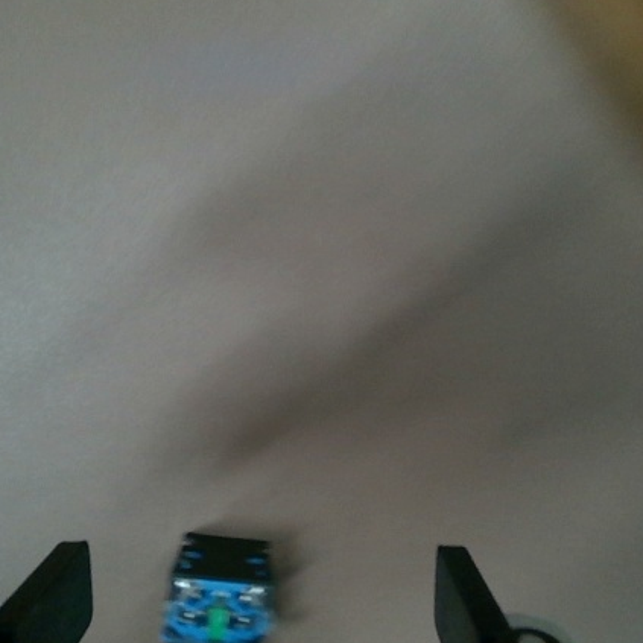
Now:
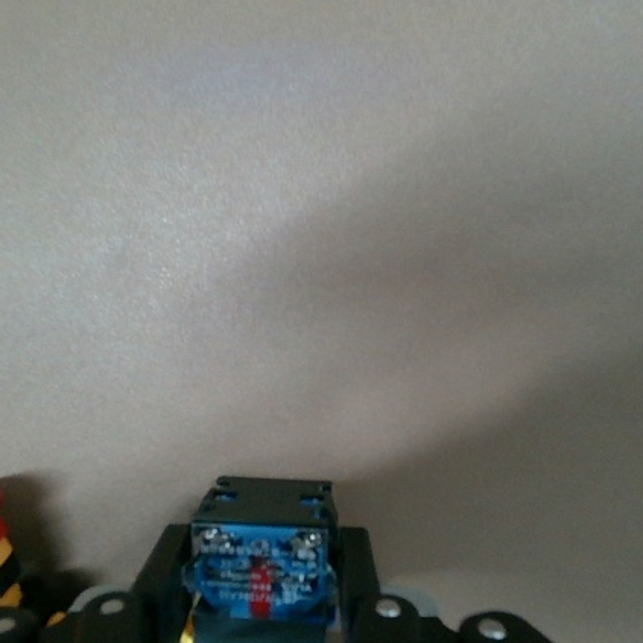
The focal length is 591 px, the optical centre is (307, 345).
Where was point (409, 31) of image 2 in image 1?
[54, 435]
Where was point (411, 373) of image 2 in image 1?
[110, 640]
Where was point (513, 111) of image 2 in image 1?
[136, 474]
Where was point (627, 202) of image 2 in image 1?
[223, 517]
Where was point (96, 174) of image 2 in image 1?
out of view
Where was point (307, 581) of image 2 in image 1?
moved
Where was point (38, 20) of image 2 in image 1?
out of view
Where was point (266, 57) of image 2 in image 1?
out of view
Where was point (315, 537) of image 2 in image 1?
moved
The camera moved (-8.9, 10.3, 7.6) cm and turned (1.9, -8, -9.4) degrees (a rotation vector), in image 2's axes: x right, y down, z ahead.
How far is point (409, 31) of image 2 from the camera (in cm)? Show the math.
Match in image 1: (54, 435)
Lens distortion: small
Without the rotation = (54, 435) rotated by (-1.9, 8, 9.4) degrees = (133, 416)
Parallax in y = 416 - 31 = 385 px
Pixels from centre = 416 - 345 = 71 px
Depth = (focal length * move down - pixels from centre * move ahead) / parallax = (591 * 10.3 - 71 * 7.6) / 385 = (6087.3 - 539.6) / 385 = 5547.7 / 385 = 14.4 cm
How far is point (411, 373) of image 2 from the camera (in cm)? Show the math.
Match in image 1: (110, 640)
Lens distortion: small
Without the rotation = (110, 640) rotated by (-1.9, 8, 9.4) degrees = (150, 623)
Parallax in x = 150 - 411 = -261 px
Pixels from centre = 150 - 307 = -157 px
Depth = (focal length * move right - pixels from centre * move ahead) / parallax = (591 * (-8.9) - (-157) * 7.6) / (-261) = (-5259.9 - (-1193.2)) / (-261) = -4066.7 / (-261) = 15.6 cm
